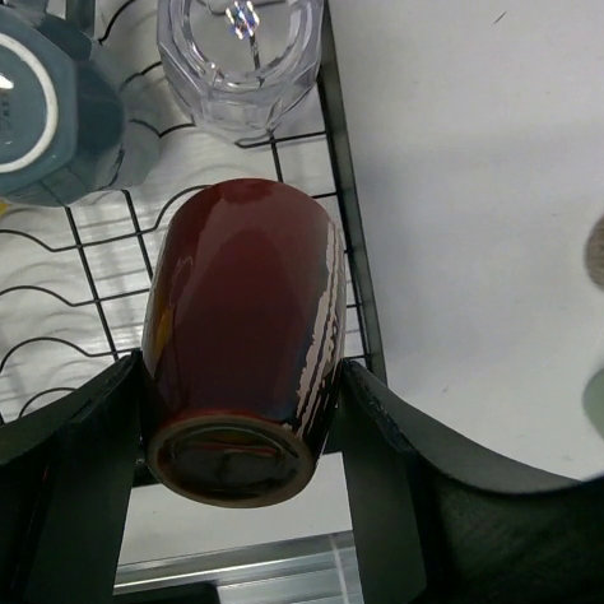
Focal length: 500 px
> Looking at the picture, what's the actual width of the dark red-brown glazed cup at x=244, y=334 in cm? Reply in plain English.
Width-wise, the dark red-brown glazed cup at x=244, y=334 comes in at 5.2 centimetres.
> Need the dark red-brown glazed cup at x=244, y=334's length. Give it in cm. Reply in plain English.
The longest visible dimension of the dark red-brown glazed cup at x=244, y=334 is 9.6 centimetres.
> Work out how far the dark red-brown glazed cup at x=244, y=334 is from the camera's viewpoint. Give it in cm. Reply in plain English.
Seen from the camera, the dark red-brown glazed cup at x=244, y=334 lies at a depth of 11.8 centimetres.
